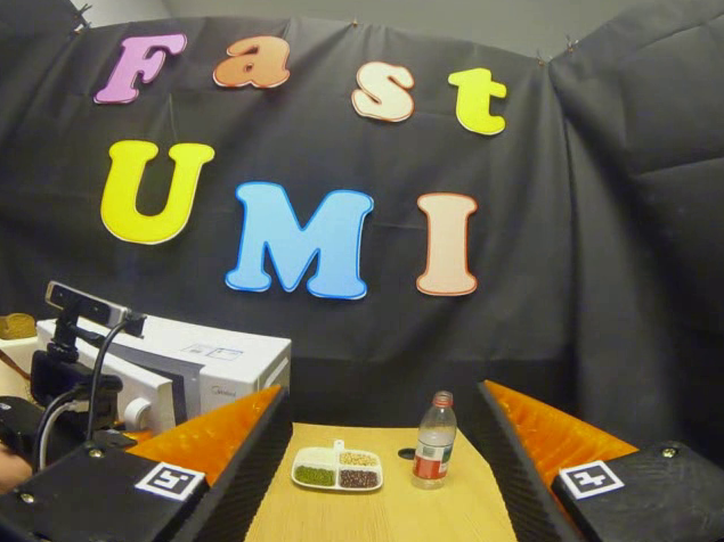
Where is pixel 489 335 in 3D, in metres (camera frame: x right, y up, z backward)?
(0.322, -0.192, -0.874)

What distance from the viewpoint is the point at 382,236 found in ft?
2.980

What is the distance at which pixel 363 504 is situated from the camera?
44.5 cm

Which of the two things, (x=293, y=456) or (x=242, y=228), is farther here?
(x=242, y=228)

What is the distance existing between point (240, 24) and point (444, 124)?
31.67 inches

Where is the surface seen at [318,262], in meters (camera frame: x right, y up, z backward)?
(-0.106, 0.023, -0.884)

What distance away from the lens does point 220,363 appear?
1.600 feet

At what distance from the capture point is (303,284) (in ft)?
2.887

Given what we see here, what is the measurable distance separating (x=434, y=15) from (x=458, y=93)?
65.93 inches

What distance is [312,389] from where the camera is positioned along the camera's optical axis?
856 mm

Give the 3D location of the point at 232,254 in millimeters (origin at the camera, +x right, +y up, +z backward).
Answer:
(-324, 42, -862)

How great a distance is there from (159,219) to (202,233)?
135 millimetres

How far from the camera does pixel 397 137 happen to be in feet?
3.069

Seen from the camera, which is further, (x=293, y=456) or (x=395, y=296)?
(x=395, y=296)

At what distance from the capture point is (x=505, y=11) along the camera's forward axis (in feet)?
5.647

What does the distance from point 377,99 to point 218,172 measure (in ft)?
1.657

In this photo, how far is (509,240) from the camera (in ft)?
2.983

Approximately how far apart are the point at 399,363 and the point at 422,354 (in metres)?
0.063

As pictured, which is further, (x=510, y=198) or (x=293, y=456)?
(x=510, y=198)

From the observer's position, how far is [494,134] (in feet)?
3.119

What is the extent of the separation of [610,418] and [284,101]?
1245 millimetres
